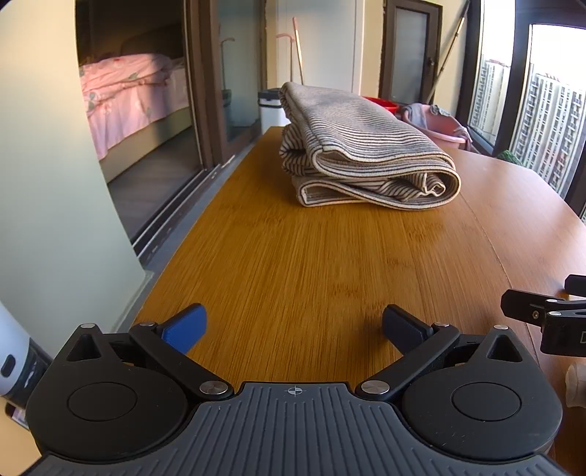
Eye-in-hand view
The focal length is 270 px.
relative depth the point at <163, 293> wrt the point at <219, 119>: -1035 mm
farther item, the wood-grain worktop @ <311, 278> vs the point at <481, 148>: The point at <481, 148>
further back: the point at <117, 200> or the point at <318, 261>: The point at <117, 200>
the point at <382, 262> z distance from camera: 189 mm
